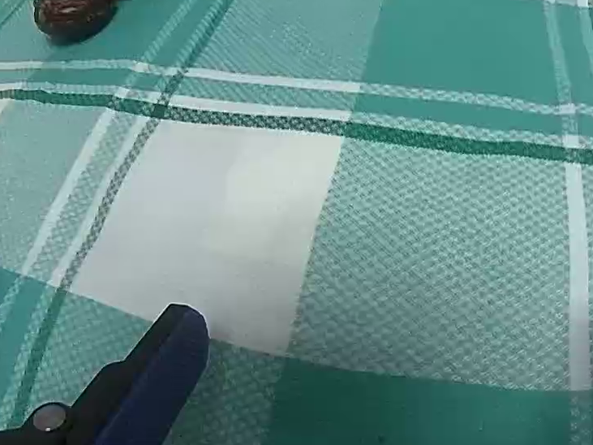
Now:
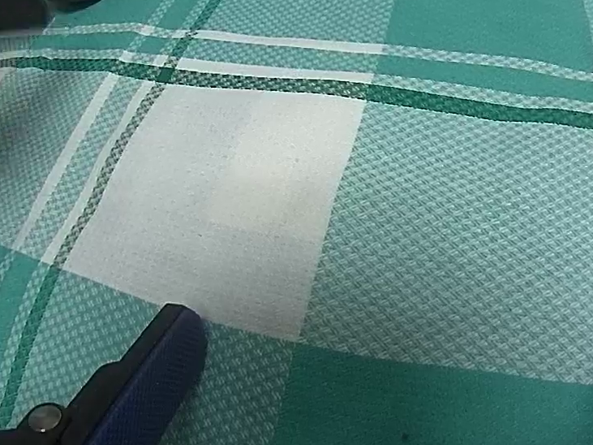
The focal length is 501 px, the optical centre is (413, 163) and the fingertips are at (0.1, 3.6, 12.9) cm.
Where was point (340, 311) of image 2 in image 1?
[323, 329]
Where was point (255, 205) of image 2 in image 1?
[245, 233]
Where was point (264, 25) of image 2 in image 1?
[249, 64]
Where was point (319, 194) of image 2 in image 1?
[302, 223]
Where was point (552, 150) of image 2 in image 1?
[515, 180]
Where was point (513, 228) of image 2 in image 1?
[477, 252]
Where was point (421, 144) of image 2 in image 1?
[394, 177]
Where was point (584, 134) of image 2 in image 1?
[545, 165]
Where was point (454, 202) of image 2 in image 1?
[424, 230]
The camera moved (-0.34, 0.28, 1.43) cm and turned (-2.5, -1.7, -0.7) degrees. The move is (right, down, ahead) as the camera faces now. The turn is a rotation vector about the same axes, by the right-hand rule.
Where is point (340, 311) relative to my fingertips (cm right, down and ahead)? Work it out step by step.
Match in image 1: (323, 329)
Lens distortion: small
Without the rotation = (323, 329) rotated by (2.5, 1.7, 0.7) degrees = (338, 303)
Shift in y = 303 - 311 = -8 px, too small to triangulate
Depth by eye: about 11.3 cm
Right of the camera: about -1.7 cm
Down from the camera: about 3.5 cm
From the fingertips = (right, down, depth) - fingertips = (-1.7, 3.5, 11.3) - (0.1, 3.6, 12.9) = (-1.8, -0.1, -1.6) cm
Between the fingers? yes
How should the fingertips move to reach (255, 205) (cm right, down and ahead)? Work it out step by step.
Match in image 1: (245, 233)
Lens distortion: small
Without the rotation = (245, 233) rotated by (2.5, 1.7, 0.7) degrees = (261, 208)
Shift in x = 261 - 255 = 6 px, too small to triangulate
Depth by eye: about 13.0 cm
Right of the camera: about -4.3 cm
Down from the camera: about 1.1 cm
From the fingertips = (right, down, depth) - fingertips = (-4.3, 1.1, 13.0) - (0.1, 3.6, 12.9) = (-4.4, -2.5, 0.1) cm
Between the fingers? no
